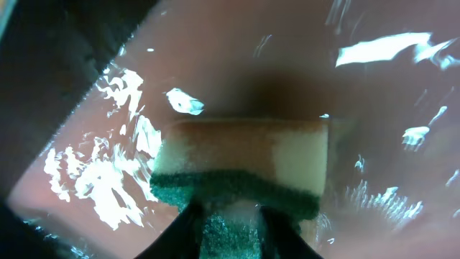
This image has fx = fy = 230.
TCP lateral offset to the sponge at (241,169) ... Right: 0.4 cm
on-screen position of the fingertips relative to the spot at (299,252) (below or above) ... Above
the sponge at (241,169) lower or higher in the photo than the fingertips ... Higher
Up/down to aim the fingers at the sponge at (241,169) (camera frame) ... Up
